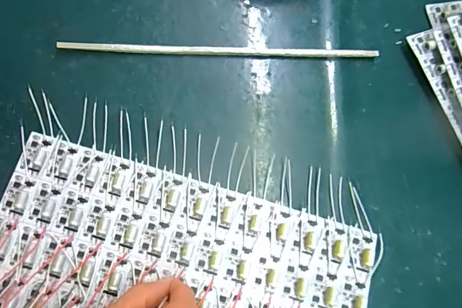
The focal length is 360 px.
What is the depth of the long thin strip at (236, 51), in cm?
32.3
